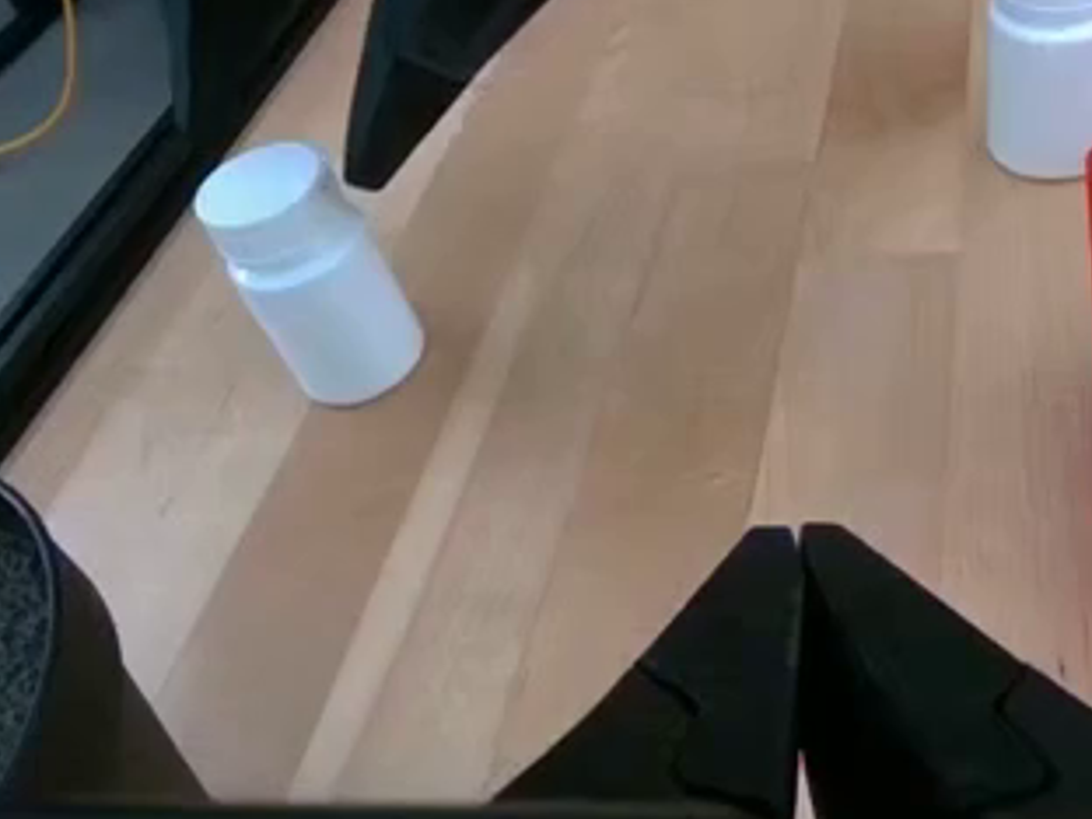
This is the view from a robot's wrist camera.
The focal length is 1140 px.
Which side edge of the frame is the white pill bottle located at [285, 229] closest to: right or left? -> left
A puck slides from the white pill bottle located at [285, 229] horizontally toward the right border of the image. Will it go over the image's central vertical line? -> yes
